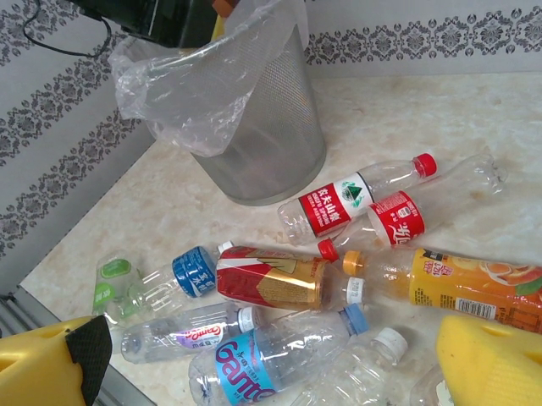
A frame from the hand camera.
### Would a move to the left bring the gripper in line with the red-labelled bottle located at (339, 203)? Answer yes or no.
no

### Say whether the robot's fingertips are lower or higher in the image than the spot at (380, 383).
The robot's fingertips are higher in the image.

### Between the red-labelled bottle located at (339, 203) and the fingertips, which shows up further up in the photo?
In the photo, the red-labelled bottle located at (339, 203) appears further up.

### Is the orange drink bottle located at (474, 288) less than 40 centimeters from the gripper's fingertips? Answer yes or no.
yes

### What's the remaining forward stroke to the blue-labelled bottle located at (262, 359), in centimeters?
Around 16.5 centimeters to go.

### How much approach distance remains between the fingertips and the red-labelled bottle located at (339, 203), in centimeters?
Around 33.4 centimeters to go.

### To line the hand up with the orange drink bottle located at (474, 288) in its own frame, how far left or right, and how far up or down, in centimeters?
It's 19.5 centimeters right and 13.6 centimeters down in the gripper's frame.

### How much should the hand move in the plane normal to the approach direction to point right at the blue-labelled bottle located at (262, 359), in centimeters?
Shift 0.8 centimeters left and 21.2 centimeters down.

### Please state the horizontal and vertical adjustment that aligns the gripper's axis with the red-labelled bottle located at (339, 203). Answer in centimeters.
In the tool frame, pointing the fingers straight at the red-labelled bottle located at (339, 203) calls for a shift of 9.1 centimeters right and 11.7 centimeters down.

